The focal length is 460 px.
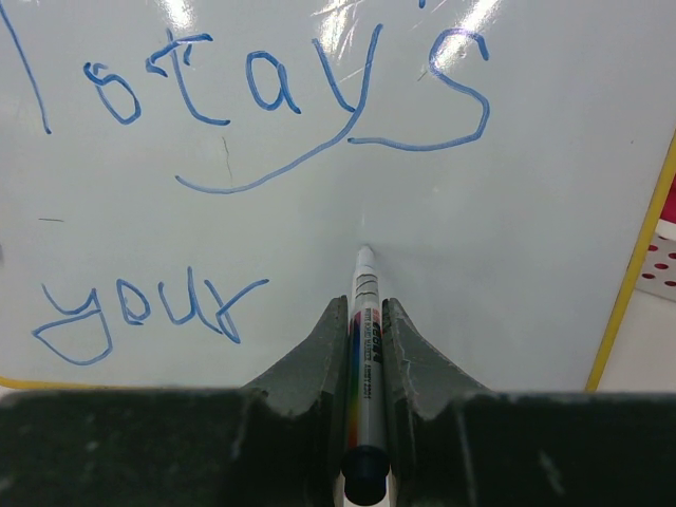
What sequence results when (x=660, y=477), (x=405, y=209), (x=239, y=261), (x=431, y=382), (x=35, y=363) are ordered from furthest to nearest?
(x=35, y=363)
(x=239, y=261)
(x=405, y=209)
(x=431, y=382)
(x=660, y=477)

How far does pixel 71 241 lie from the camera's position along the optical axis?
23.6 centimetres

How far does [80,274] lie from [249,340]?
0.092 metres

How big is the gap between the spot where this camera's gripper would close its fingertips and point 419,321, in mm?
95

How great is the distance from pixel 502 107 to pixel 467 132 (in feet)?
0.056

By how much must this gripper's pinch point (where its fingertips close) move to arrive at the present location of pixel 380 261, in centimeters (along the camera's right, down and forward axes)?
(1.2, -1.3, 7.4)

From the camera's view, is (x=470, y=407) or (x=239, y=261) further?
(x=239, y=261)

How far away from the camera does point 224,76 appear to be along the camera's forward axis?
0.636ft

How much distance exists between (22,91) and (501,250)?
0.225 metres

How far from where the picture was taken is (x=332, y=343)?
0.103 metres

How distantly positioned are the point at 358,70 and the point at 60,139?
0.451 ft

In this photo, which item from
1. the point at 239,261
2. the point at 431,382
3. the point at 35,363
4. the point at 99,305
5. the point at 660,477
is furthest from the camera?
the point at 35,363

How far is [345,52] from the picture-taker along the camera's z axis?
0.603 ft

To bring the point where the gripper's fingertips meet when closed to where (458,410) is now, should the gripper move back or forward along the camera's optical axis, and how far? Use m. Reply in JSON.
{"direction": "back", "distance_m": 0.111}

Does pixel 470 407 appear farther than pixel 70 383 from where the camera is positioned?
No

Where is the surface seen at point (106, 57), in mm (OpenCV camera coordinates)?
(-95, -81, 196)

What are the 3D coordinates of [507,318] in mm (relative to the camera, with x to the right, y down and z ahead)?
(88, 34, 231)

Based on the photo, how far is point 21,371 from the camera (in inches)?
10.93

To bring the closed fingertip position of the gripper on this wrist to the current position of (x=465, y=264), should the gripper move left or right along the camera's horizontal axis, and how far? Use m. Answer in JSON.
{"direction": "right", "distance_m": 0.053}

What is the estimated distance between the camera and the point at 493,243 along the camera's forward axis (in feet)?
0.701

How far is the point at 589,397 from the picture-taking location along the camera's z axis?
0.033 m

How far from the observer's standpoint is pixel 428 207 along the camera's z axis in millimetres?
209

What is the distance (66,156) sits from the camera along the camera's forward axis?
0.711 ft

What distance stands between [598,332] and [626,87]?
0.125 metres

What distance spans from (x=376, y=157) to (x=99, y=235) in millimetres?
142

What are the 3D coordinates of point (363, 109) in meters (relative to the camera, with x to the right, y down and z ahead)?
(0.011, -0.061, 0.193)

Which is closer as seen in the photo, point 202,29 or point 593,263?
point 202,29
